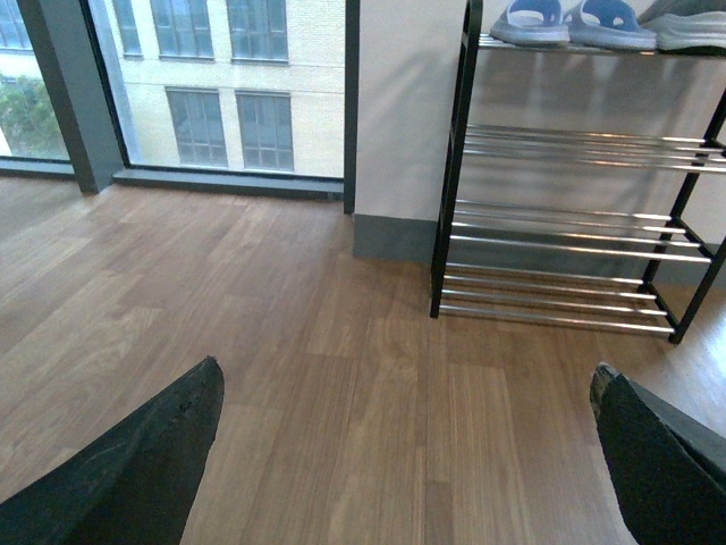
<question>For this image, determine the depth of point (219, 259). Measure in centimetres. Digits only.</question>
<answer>116.4</answer>
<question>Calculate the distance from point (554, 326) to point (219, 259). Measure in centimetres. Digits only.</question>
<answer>81.3</answer>
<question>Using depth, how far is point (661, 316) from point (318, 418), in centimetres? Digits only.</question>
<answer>76.3</answer>
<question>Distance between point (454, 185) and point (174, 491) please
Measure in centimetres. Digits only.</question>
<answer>79.1</answer>
